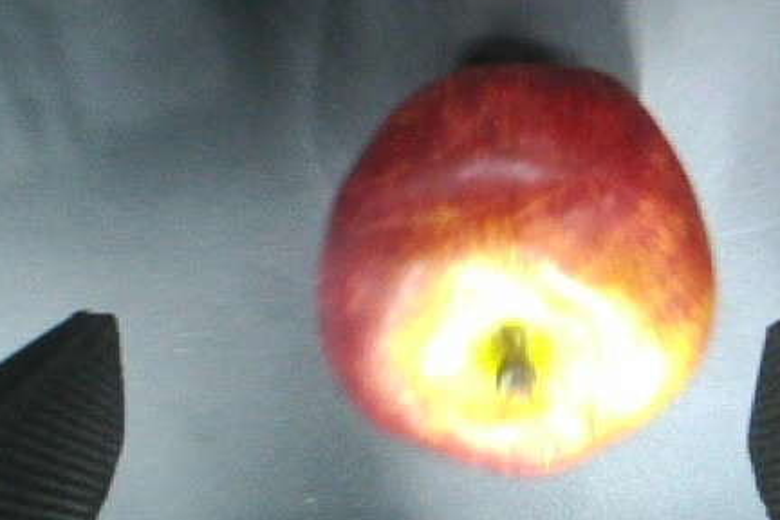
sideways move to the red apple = Right: 0.4 inches
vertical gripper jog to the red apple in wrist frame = Up: 0.1 inches
